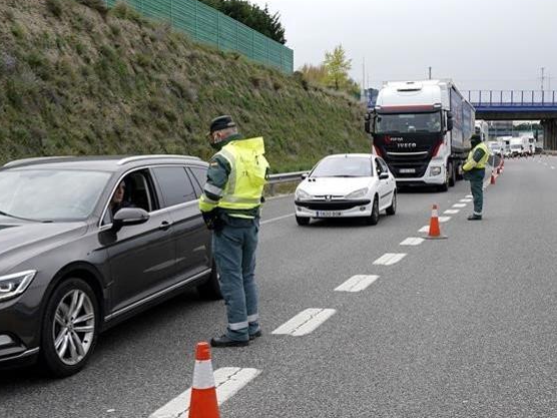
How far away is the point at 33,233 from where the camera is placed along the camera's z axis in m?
5.74

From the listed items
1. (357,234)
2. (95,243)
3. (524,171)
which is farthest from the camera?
(524,171)

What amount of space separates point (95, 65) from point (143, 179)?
64.4ft

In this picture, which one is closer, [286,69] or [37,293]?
[37,293]

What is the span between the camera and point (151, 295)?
6.72m

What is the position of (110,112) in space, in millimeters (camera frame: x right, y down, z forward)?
(-4968, -2855, 24741)

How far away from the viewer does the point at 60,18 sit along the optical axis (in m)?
26.0

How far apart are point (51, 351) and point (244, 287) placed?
172 cm

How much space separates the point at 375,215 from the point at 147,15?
2033cm

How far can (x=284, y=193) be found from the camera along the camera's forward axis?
80.8 feet

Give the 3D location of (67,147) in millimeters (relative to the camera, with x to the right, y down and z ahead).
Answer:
(-5400, -1567, 21443)

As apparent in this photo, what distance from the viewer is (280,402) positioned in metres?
4.81

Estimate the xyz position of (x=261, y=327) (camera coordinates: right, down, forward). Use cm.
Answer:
(-13, 99, 688)

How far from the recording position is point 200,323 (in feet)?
23.3

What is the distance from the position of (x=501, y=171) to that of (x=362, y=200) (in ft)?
99.3

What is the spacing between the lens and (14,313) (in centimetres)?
501

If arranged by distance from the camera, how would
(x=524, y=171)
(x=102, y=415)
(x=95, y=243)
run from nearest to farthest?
(x=102, y=415) < (x=95, y=243) < (x=524, y=171)

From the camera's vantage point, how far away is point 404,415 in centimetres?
454

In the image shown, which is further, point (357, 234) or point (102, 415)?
point (357, 234)

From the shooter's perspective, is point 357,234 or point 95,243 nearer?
point 95,243

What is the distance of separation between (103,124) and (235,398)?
65.0 feet

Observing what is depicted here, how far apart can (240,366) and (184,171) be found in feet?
9.26

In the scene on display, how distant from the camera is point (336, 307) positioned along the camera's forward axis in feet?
25.1
